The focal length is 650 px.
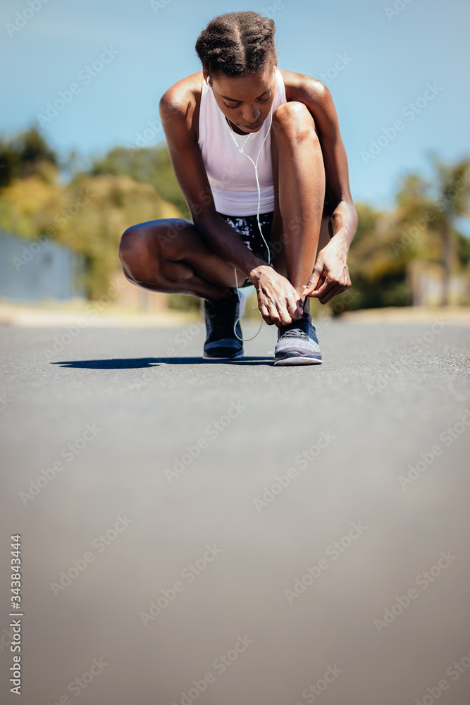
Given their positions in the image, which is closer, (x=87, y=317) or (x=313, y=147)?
(x=313, y=147)

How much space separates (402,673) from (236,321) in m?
2.28

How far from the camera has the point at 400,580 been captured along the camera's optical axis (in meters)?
1.09

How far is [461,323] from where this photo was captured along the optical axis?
385 inches

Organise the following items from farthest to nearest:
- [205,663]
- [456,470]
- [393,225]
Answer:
[393,225], [456,470], [205,663]

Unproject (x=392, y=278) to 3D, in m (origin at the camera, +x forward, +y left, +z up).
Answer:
(21.39, -5.18, 2.42)

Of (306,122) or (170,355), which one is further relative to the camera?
(170,355)

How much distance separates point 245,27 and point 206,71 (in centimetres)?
21

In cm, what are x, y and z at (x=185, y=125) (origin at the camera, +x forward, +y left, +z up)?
(275, 21, 96)

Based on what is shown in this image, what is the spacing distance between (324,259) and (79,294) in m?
18.1

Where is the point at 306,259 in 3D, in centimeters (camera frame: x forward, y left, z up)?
(259, -28, 37)

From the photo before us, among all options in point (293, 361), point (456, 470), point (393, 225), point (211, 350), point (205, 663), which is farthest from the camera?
point (393, 225)

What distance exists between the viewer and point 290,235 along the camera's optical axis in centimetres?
261

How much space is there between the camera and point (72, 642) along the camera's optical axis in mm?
1062

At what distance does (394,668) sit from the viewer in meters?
1.01

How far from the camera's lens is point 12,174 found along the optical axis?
1035 inches

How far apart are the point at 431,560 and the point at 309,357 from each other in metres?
1.51

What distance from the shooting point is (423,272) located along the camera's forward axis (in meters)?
20.9

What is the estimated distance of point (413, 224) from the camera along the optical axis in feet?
66.7

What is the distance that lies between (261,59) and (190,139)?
0.57 meters

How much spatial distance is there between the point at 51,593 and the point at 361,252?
69.1 ft

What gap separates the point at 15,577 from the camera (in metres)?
1.16
